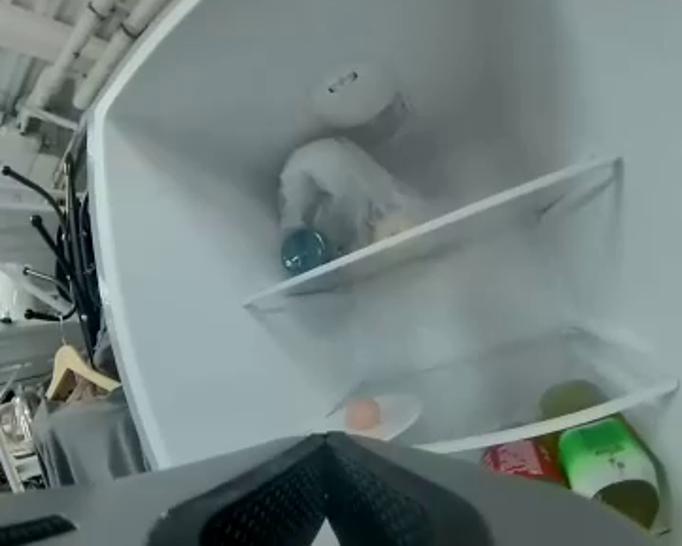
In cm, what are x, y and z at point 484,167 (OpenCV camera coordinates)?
(24.1, -18.1, 44.9)

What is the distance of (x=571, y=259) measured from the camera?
1.153 feet

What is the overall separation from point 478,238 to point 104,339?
70.2cm

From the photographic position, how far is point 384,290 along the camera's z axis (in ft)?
1.761

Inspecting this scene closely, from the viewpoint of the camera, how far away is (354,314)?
1.832ft

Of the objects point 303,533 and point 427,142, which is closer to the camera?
point 303,533

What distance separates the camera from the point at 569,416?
18.9 cm

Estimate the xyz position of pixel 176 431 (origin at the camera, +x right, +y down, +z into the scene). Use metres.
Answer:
(-0.137, 0.130, 0.195)

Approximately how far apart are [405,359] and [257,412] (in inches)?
12.46

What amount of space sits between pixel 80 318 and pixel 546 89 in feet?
2.866

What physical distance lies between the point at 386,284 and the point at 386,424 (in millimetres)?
284

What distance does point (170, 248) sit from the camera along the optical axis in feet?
0.868

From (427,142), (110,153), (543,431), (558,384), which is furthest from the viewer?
(427,142)

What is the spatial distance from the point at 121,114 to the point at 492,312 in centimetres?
58.4

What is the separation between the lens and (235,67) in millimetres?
246

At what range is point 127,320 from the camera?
0.197 m

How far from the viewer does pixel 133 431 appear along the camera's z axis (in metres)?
0.367

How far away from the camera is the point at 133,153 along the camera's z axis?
0.833ft

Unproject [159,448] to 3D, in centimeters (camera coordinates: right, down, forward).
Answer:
(-14.7, 14.0, 18.0)

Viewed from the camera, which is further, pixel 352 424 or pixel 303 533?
pixel 352 424

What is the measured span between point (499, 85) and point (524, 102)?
6.4 centimetres

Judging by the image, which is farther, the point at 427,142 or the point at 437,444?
the point at 427,142

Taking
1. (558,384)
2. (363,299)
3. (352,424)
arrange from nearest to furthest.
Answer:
(352,424) → (558,384) → (363,299)
